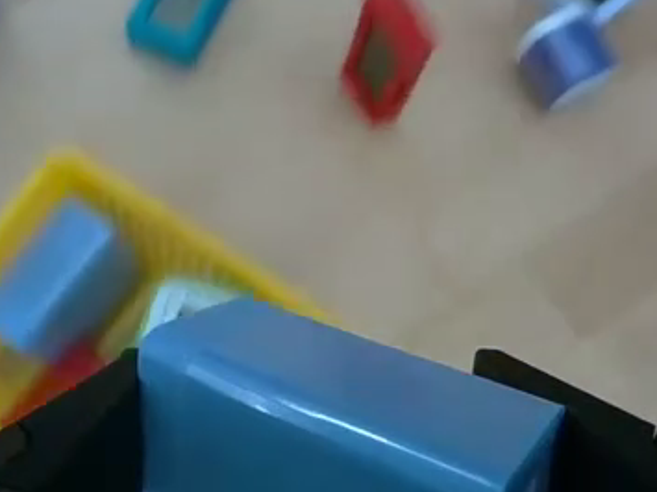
Jaw opening for the light blue plug block near [65, 283]?
A. 5 centimetres
B. 10 centimetres
C. 19 centimetres
D. 3 centimetres
A
